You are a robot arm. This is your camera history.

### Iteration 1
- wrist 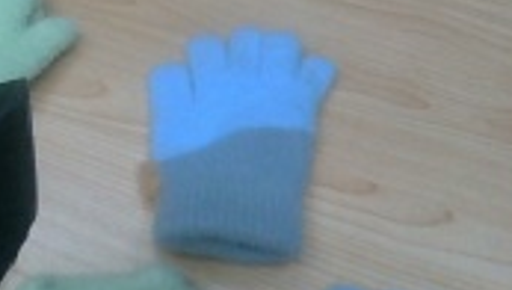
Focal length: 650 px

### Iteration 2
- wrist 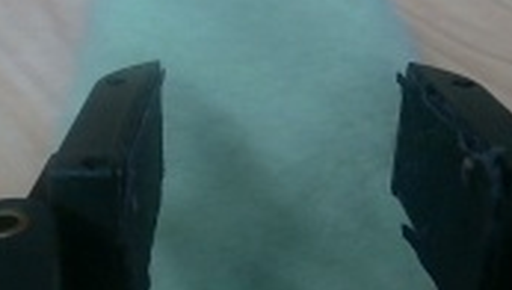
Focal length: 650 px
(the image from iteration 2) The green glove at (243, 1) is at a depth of 12.0 cm.
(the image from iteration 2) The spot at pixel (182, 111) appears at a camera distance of 11.0 cm.
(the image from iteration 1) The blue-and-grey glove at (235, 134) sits 28.2 cm from the camera.
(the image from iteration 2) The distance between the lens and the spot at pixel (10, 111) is 13.8 cm.
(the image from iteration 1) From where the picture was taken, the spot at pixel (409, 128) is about 31.0 cm away.
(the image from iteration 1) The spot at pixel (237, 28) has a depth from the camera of 34.0 cm.
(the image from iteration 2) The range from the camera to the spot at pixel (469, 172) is 7.3 cm.
